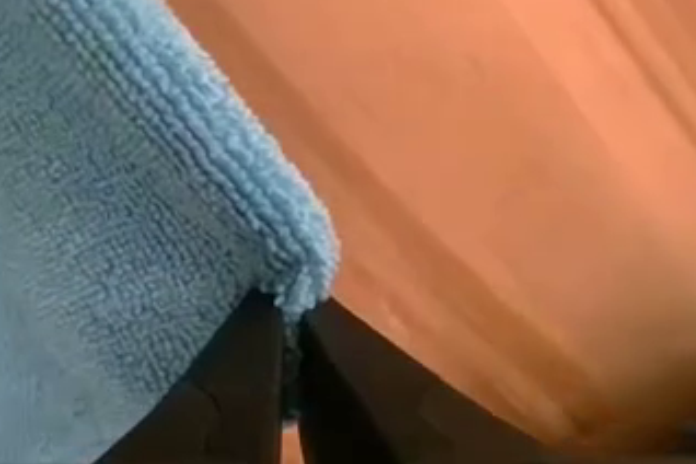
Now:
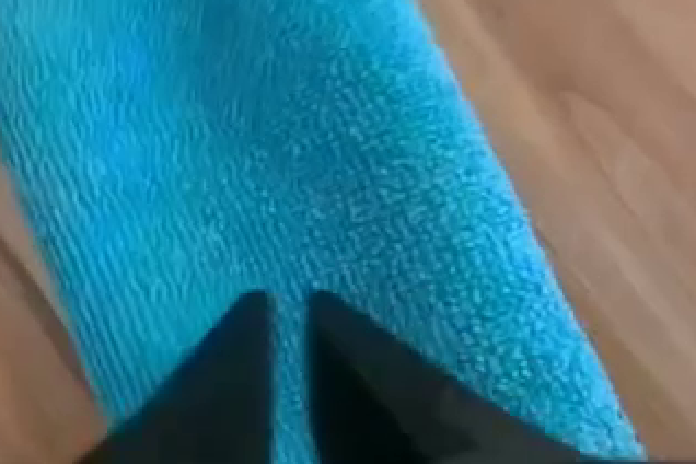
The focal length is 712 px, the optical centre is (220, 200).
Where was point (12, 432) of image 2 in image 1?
out of view
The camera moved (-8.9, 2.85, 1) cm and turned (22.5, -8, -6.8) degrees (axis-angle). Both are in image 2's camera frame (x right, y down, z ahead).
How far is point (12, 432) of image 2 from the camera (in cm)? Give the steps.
In image 1: out of view, so can't triangulate
Estimated depth ≈ 14.9 cm
